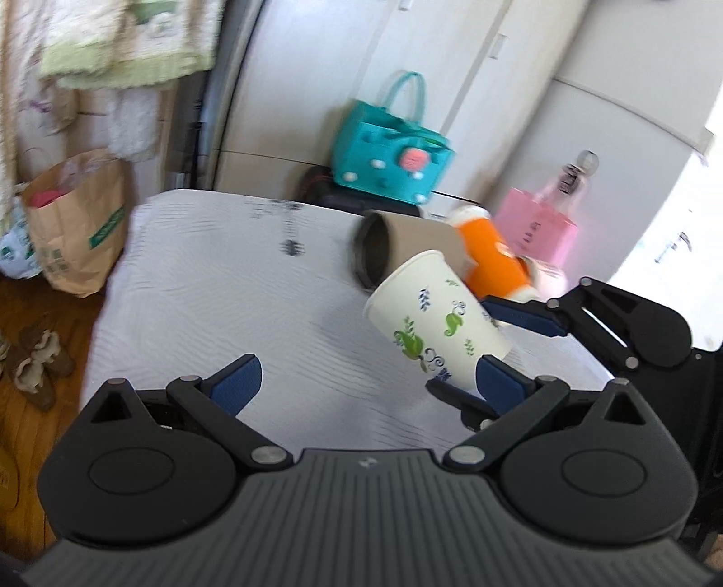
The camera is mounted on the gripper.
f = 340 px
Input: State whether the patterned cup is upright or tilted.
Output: Tilted
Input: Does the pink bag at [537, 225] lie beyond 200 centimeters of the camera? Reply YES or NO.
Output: NO.
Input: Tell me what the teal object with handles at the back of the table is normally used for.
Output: It is a bag, used for carrying things.
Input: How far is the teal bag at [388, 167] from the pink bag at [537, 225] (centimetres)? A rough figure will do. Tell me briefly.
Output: My estimate is 54 centimeters.
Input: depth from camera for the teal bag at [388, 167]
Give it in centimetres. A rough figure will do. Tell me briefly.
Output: Close to 84 centimeters.
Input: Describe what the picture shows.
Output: A robot gripper holds a tilted white cup with a green and blue pattern over a white table, with other cups and small bags behind it.
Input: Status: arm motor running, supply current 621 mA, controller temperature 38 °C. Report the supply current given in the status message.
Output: The supply current is 621 mA.
